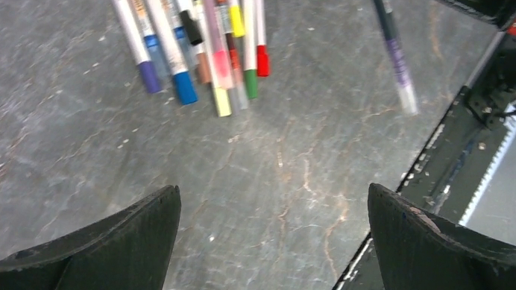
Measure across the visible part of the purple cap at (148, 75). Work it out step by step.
Actual size ~ 3.0 cm
Edges: (144, 62), (155, 92)
Size in the image = sqrt((155 - 144)**2 + (92 - 62)**2) = 32 px
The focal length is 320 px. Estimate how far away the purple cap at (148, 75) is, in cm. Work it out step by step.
Distance = focal length * actual size / size in the image = 320 * 3.0 / 32 = 30.0 cm
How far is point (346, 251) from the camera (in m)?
0.400
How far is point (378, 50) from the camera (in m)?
0.424
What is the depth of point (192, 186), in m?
0.335
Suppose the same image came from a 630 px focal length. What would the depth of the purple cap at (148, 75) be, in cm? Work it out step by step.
Distance = focal length * actual size / size in the image = 630 * 3.0 / 32 = 59.1 cm
